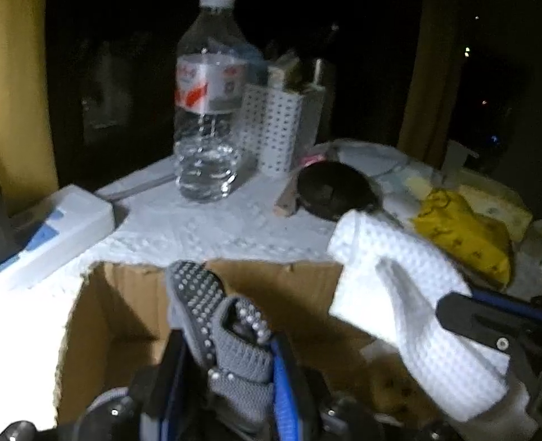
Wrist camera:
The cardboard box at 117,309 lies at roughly 19 cm from the camera.
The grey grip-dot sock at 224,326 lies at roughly 11 cm from the camera.
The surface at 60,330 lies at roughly 20 cm from the camera.
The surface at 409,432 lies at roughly 7 cm from the camera.
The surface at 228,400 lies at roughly 10 cm from the camera.
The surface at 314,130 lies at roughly 46 cm from the camera.
